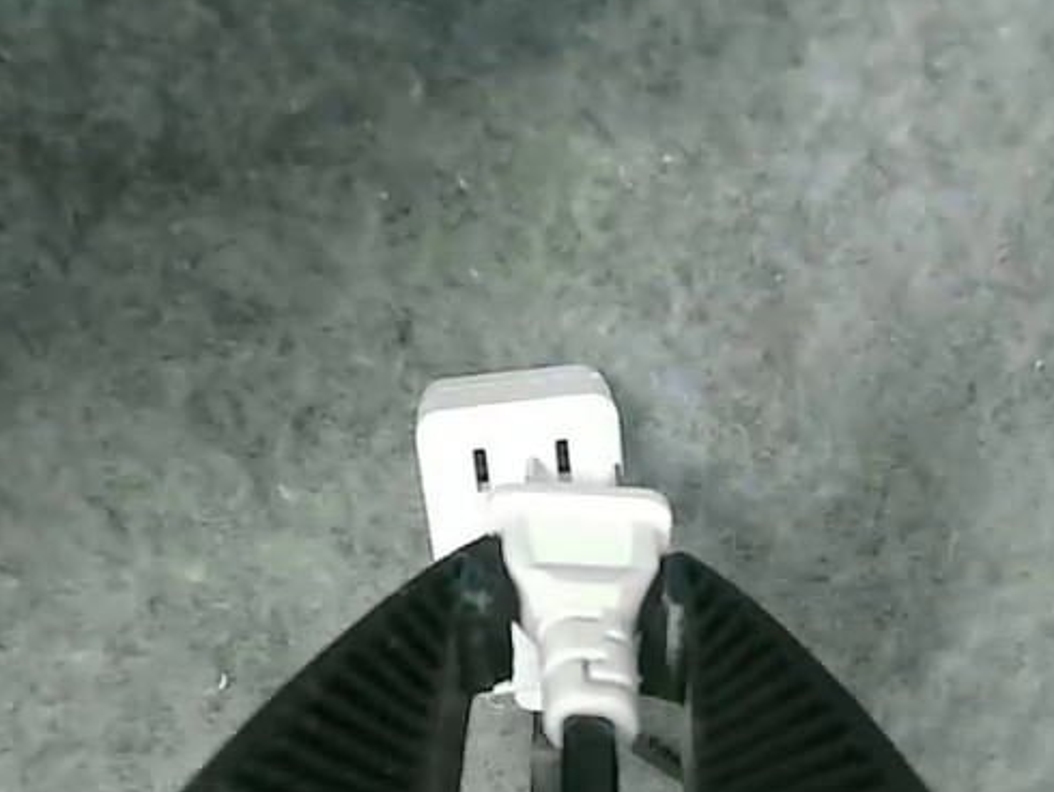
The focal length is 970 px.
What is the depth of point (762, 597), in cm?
17.7
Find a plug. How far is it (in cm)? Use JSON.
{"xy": [577, 577], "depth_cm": 12.5}
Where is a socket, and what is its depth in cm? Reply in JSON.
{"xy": [513, 448], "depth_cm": 14.4}
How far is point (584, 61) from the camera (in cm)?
14.5
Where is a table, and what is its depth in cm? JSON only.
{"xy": [188, 231], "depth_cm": 14.4}
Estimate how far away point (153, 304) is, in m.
0.146
